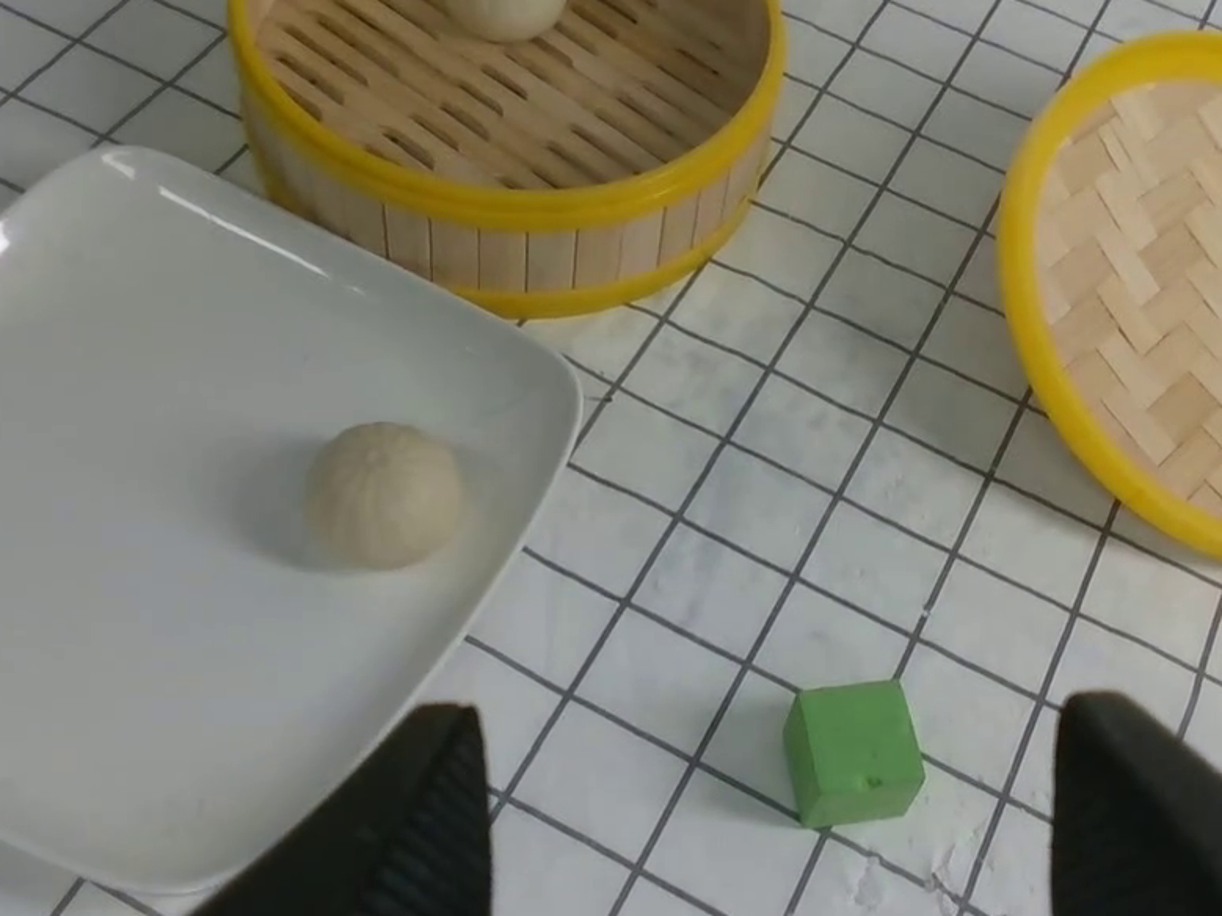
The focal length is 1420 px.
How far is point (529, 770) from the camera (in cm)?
46.4
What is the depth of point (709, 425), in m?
0.55
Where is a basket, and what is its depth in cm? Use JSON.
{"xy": [557, 187], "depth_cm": 57.9}
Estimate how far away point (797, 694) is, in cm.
49.2
